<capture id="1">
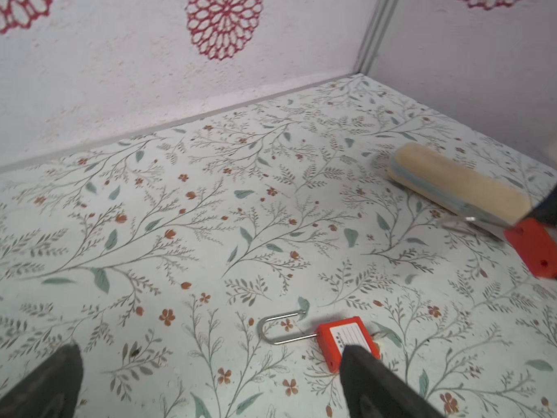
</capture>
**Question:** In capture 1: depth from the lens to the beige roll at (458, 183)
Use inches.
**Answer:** 18.5

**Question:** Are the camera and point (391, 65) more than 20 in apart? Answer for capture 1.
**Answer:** yes

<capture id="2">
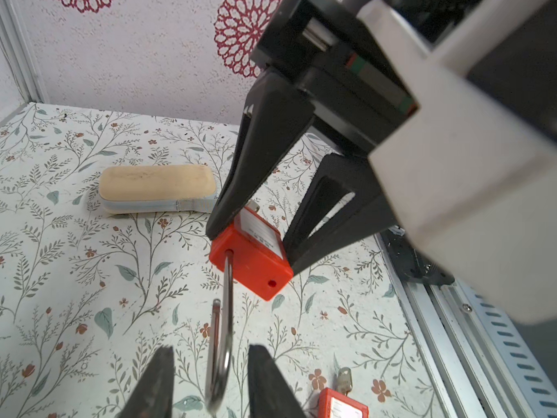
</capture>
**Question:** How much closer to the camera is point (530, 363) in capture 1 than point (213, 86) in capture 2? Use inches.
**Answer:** 10.4

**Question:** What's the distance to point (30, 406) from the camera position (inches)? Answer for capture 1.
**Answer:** 2.3

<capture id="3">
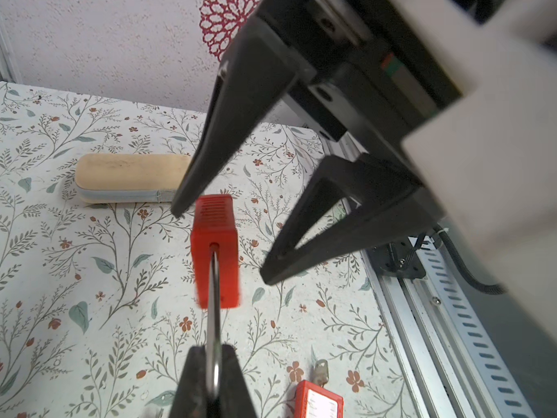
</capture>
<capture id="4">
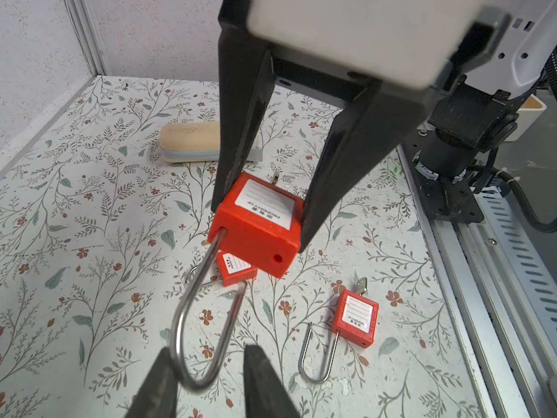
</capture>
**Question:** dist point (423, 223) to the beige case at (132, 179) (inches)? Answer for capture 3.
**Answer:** 13.4

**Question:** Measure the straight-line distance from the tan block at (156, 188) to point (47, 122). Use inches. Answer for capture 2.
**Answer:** 13.9

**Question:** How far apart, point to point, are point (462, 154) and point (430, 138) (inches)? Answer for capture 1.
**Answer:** 2.3

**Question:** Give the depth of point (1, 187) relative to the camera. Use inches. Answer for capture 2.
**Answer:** 13.8

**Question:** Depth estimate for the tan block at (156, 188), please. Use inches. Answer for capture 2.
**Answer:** 14.6

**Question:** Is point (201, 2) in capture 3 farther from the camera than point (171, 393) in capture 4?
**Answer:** yes

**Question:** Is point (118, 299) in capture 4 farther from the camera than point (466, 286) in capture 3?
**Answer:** no

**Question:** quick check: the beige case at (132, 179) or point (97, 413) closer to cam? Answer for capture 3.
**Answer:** point (97, 413)

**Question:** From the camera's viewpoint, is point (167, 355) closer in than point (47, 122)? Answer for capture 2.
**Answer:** yes

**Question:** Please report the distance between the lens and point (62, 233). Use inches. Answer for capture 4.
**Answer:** 13.9

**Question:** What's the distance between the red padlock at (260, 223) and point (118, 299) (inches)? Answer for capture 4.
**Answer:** 11.5

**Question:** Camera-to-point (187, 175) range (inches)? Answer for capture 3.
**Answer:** 4.8

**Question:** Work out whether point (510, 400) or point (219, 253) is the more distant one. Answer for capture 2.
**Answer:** point (510, 400)

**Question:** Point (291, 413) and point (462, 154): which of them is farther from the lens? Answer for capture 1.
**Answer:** point (462, 154)

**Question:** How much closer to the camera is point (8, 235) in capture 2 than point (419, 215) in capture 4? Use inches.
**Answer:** 6.6

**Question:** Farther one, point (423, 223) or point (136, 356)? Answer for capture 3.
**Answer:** point (136, 356)

